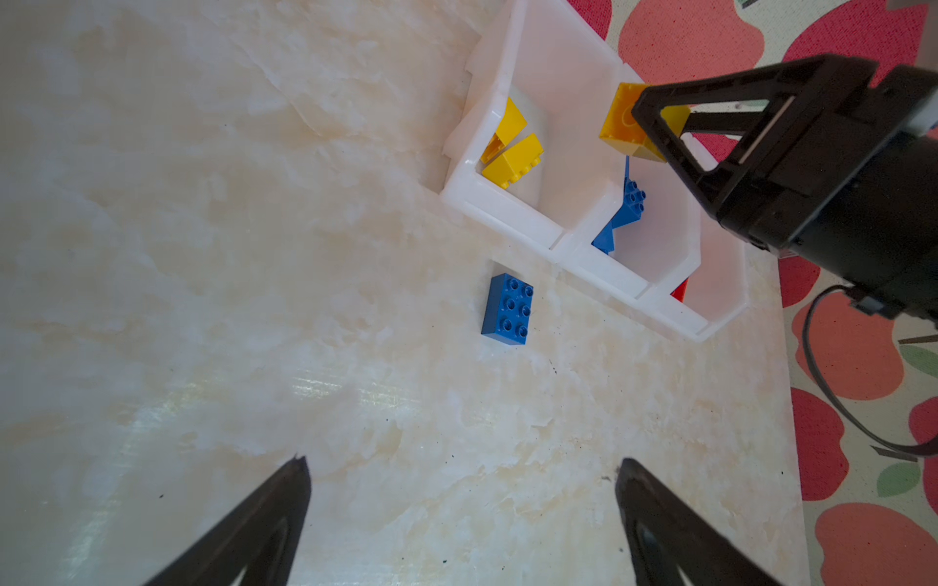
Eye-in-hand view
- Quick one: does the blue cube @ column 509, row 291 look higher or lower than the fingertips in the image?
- In the image, the blue cube @ column 509, row 291 appears higher than the fingertips.
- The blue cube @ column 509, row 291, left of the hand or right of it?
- Right.
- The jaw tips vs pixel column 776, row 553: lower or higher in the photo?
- In the photo, the jaw tips appear higher than pixel column 776, row 553.
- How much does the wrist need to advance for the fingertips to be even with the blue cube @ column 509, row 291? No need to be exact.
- 18 centimetres along the approach axis.
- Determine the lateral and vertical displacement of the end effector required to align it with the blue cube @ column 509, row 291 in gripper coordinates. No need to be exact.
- Move 4 centimetres to the right and 4 centimetres down.
